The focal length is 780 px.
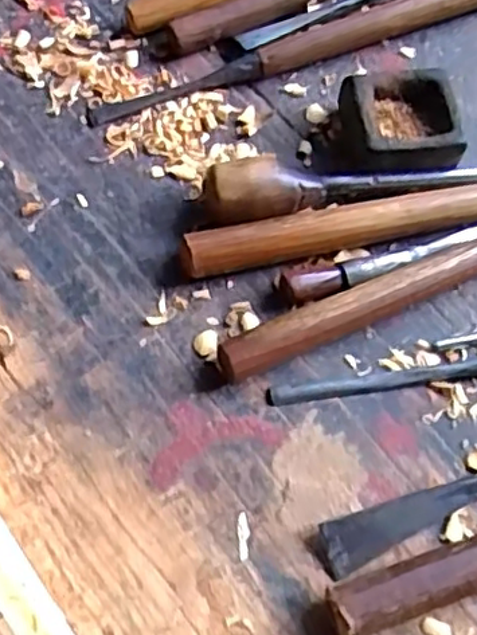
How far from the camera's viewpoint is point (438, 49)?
1.288 ft

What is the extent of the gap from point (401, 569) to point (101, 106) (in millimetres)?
239

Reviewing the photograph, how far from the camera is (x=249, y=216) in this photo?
0.332m

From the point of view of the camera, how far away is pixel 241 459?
1.022ft

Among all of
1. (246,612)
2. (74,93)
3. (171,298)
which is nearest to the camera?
(246,612)

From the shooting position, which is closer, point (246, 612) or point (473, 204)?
point (246, 612)

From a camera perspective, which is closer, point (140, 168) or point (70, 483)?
point (70, 483)

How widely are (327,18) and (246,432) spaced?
0.215 metres

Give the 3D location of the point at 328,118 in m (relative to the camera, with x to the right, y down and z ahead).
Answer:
(0.043, -0.096, 0.369)

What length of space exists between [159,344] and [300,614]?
11.4cm

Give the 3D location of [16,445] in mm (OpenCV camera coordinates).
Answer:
(-86, 49, 304)

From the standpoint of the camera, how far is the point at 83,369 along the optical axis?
0.319 metres

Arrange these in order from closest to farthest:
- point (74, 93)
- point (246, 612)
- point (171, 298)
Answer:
point (246, 612) → point (171, 298) → point (74, 93)

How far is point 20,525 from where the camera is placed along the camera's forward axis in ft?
0.973

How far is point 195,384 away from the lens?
32.0cm

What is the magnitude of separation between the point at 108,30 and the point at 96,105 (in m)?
0.048

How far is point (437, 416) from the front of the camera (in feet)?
1.064

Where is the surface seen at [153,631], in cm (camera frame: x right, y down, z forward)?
(-3.0, 11.1, 28.8)

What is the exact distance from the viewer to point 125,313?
1.082 ft

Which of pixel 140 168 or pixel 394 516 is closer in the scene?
pixel 394 516

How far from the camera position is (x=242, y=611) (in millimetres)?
292

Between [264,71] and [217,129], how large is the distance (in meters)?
0.040

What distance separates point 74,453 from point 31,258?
0.086 metres
